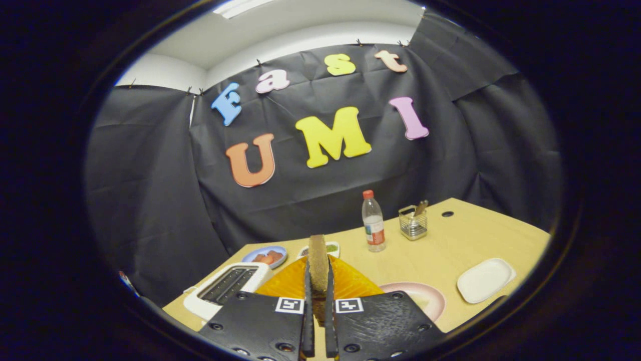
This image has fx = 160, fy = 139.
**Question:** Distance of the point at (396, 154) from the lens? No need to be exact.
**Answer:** The z-distance from the camera to the point at (396, 154) is 81 centimeters.

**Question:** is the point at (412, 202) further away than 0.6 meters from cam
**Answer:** Yes.

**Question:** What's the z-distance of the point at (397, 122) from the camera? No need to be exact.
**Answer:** The point at (397, 122) lies at roughly 79 centimeters from the camera.

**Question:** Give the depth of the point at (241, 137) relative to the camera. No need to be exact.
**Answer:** The distance between the lens and the point at (241, 137) is 85 centimeters.

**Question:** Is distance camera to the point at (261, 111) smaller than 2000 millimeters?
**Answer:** Yes.

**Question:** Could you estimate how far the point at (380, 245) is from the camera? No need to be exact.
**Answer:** The point at (380, 245) appears at a camera distance of 46 centimeters.

